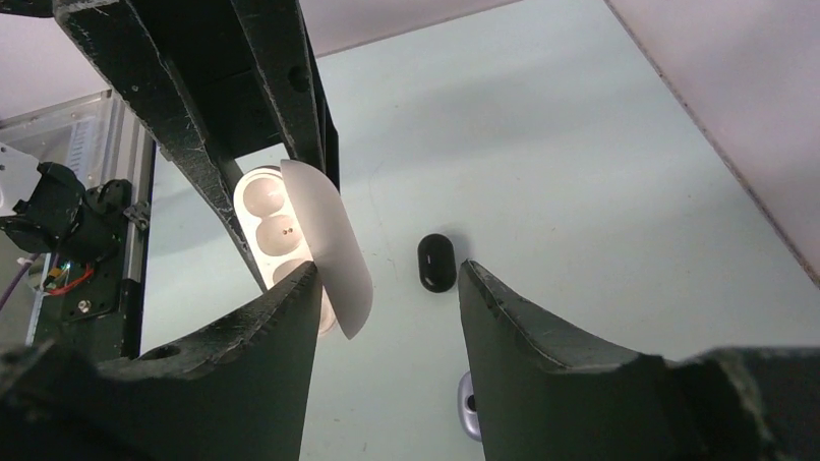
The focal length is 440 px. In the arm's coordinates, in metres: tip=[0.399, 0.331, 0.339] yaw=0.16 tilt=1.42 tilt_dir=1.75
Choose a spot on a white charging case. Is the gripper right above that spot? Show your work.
White charging case: at (288, 206)
Spot straight below the gripper: (434, 401)
Error right in the image ≈ -0.034 m
Error up in the image ≈ 0.021 m
Image right, in the arm's axes = (cos(yaw), sin(yaw)) = (cos(0.16), sin(0.16)) = (0.987, 0.159)
Image up, in the arm's axes = (-sin(yaw), cos(yaw)) = (-0.159, 0.987)
Move = error right × image right + error up × image up = -0.034 × (0.987, 0.159) + 0.021 × (-0.159, 0.987) = (-0.037, 0.015) m
Target = tip + move = (0.399, 0.331) + (-0.037, 0.015) = (0.362, 0.346) m
Distance to move = √((-0.037)² + 0.015²) = 0.040 m
Lined up (within 0.02 m)? 0.040 ≥ 0.02, so no
